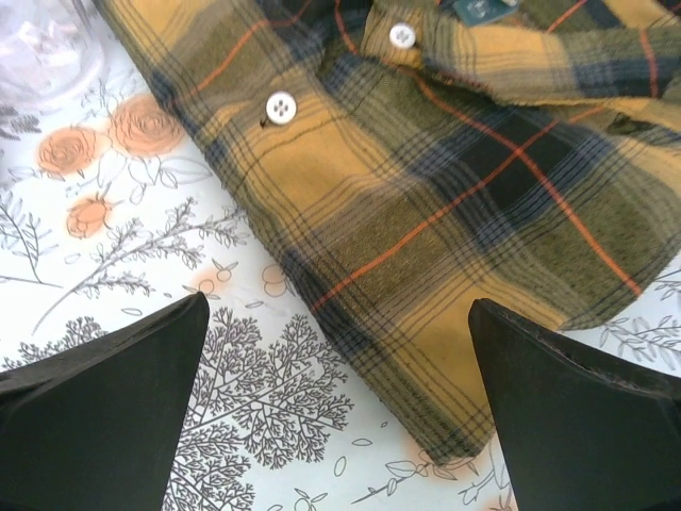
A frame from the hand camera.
Does the translucent tumbler at (48,43) sit on the left-hand side of the gripper in this picture? True or false?
True
Quick sanity check: is the plaid shirt at (479,213) closer than 17 cm to the end effector tips? True or false?
True
Would moving the gripper 30 cm in its pointing direction leave it still before the translucent tumbler at (48,43)? True or false?
False
